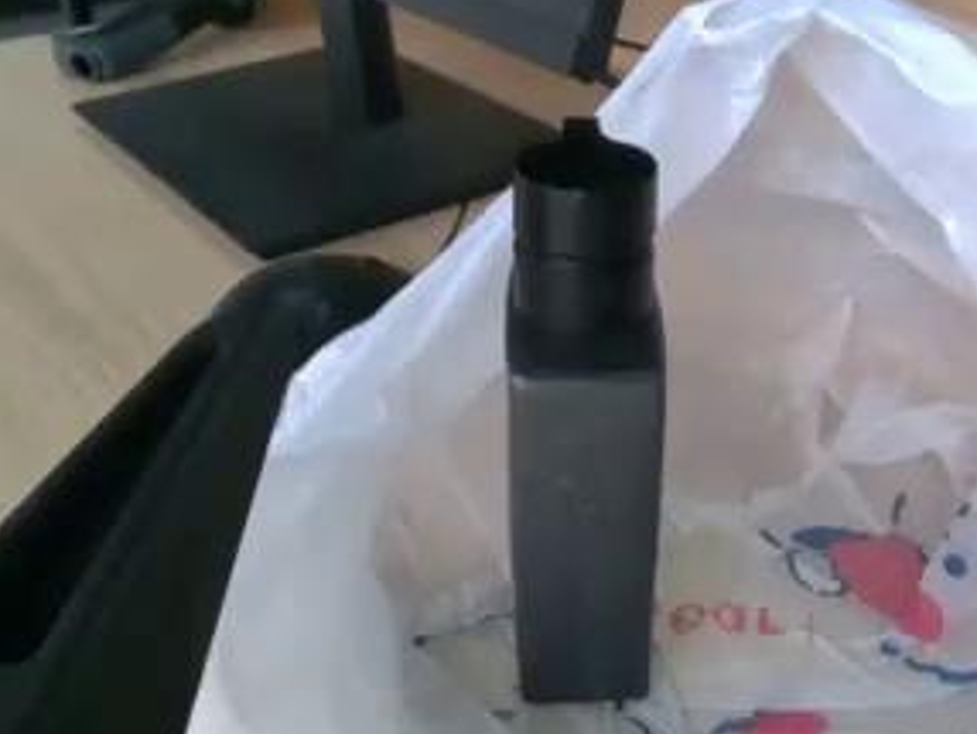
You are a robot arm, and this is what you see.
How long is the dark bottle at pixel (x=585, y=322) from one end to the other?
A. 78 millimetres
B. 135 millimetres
B
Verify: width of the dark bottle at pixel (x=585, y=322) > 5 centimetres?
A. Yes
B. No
B
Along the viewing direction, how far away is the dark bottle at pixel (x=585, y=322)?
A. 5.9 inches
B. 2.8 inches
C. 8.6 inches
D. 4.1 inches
C
